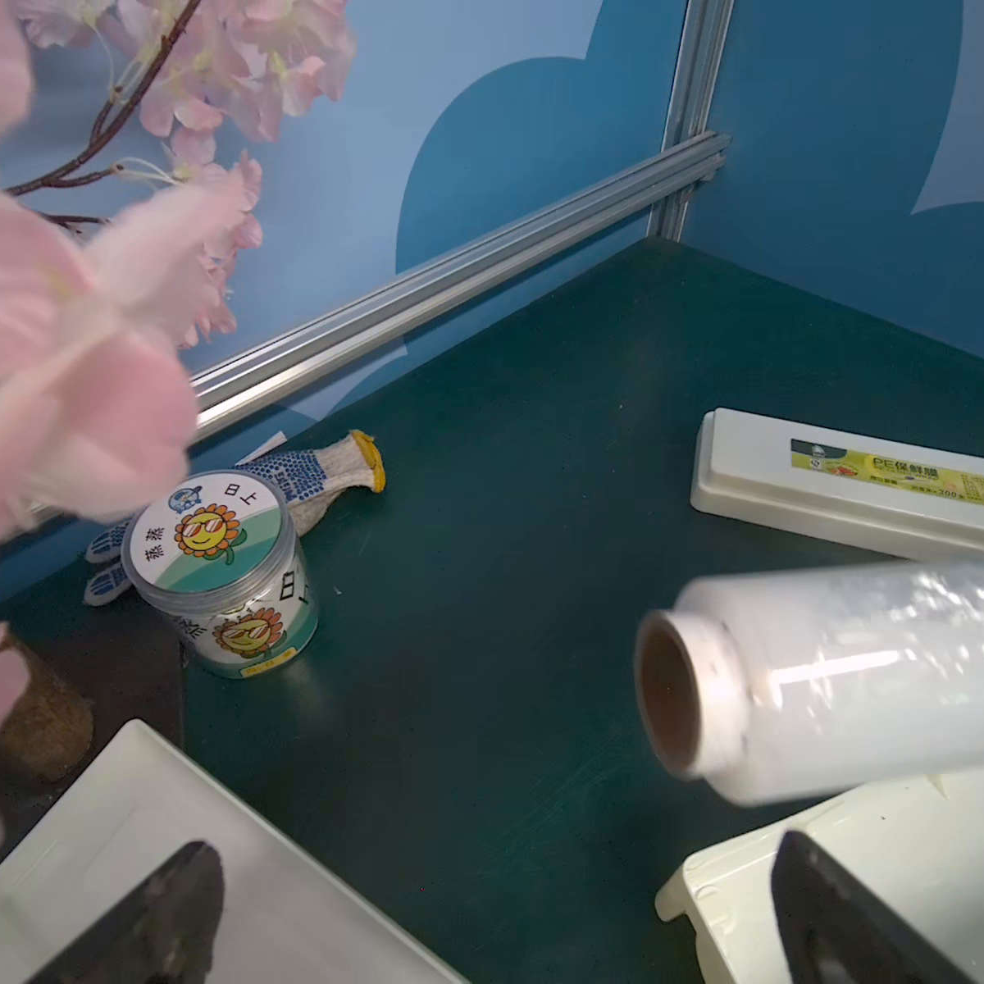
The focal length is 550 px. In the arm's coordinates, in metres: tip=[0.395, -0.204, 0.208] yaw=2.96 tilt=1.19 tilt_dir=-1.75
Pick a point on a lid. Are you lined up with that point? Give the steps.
Lid: pixel (211, 541)
Where the gripper would land, going straight down: (500, 965)
Gap right in the picture ≈ -0.142 m
Gap up in the picture ≈ 0.153 m
Picture right, in the arm's axes = (cos(yaw), sin(yaw)) = (cos(2.96), sin(2.96)) = (-0.984, 0.181)
Picture up, in the arm's axes = (-sin(yaw), cos(yaw)) = (-0.181, -0.984)
Move = gap right × picture right + gap up × picture up = -0.142 × (-0.984, 0.181) + 0.153 × (-0.181, -0.984) = (0.112, -0.176) m
New position = tip + move = (0.395, -0.204) + (0.112, -0.176) = (0.507, -0.380) m
Distance to move = √(0.112² + (-0.176)²) = 0.209 m
Lined up (within 0.02 m)? 0.209 ≥ 0.02, so no
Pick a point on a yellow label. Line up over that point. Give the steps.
Yellow label: pixel (861, 466)
Where the gripper would land, going straight down: (500, 965)
Gap right in the picture ≈ 0.256 m
Gap up in the picture ≈ 0.257 m
Picture right, in the arm's axes = (cos(yaw), sin(yaw)) = (cos(2.96), sin(2.96)) = (-0.984, 0.181)
Picture up, in the arm's axes = (-sin(yaw), cos(yaw)) = (-0.181, -0.984)
Move = gap right × picture right + gap up × picture up = 0.256 × (-0.984, 0.181) + 0.257 × (-0.181, -0.984) = (-0.298, -0.207) m
New position = tip + move = (0.395, -0.204) + (-0.298, -0.207) = (0.097, -0.411) m
Distance to move = √((-0.298)² + (-0.207)²) = 0.363 m
Lined up before the move (within 0.02 m)? 0.363 ≥ 0.02, so no
